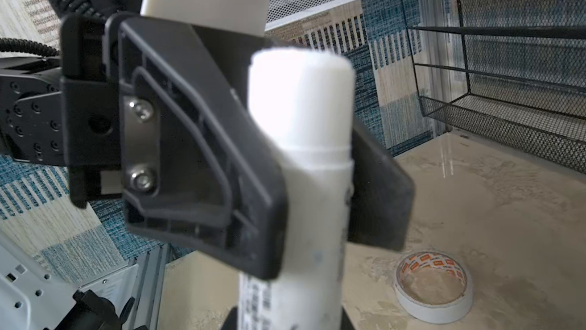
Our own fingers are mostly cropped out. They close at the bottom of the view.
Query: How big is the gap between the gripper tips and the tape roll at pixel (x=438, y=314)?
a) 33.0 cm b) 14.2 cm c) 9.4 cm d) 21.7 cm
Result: a) 33.0 cm
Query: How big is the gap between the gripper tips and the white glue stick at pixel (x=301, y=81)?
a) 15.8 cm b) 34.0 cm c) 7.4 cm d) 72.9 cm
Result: c) 7.4 cm
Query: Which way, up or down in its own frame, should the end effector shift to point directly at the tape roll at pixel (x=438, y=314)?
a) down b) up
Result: a) down
